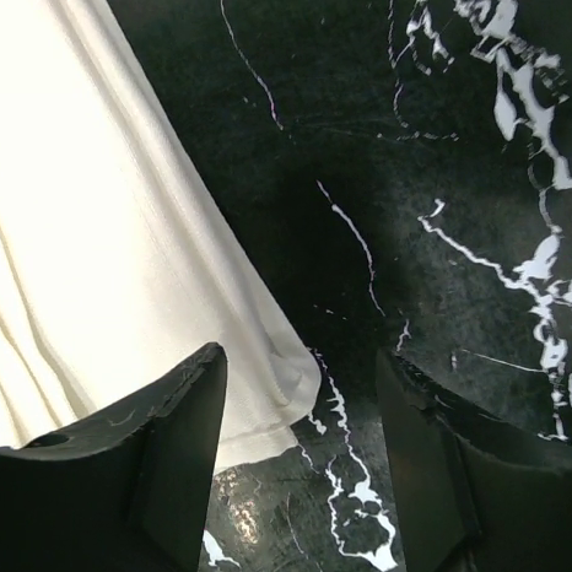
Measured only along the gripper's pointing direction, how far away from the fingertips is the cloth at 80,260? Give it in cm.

4.2

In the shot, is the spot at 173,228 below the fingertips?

Nope

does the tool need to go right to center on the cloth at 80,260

Nope

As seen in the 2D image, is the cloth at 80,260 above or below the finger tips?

Above

